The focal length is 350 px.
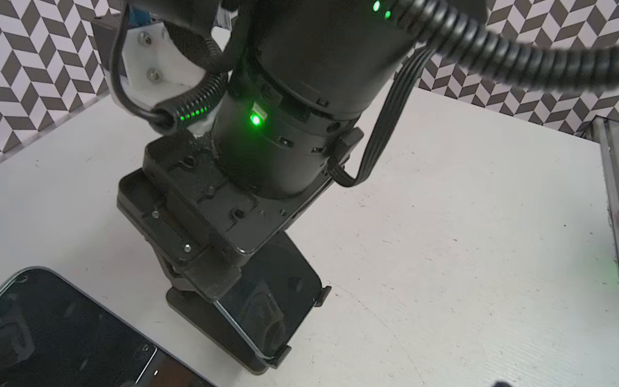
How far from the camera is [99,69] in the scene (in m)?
0.53

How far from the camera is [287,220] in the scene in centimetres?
17.0

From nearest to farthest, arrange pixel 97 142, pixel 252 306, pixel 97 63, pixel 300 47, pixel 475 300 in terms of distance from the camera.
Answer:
pixel 300 47 → pixel 252 306 → pixel 475 300 → pixel 97 142 → pixel 97 63

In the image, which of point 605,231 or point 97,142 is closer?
point 605,231

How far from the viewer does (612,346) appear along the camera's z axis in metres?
0.31

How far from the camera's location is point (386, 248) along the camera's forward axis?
1.217 ft

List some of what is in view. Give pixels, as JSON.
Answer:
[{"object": "dark glass phone", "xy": [269, 309]}]

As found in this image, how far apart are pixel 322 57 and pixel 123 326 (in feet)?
0.58

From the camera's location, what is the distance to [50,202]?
15.22 inches

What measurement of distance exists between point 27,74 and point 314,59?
20.02 inches

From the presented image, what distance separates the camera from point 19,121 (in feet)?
1.49

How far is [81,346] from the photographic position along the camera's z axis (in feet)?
0.58

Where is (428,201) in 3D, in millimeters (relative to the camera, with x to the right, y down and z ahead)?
(144, 10, 418)

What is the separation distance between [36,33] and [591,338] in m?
0.70

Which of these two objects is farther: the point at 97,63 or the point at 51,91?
the point at 97,63

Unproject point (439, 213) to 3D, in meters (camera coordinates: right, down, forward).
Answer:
(0.153, 0.022, 0.406)

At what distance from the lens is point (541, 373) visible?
29.5 cm

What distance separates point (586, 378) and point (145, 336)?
0.35 metres
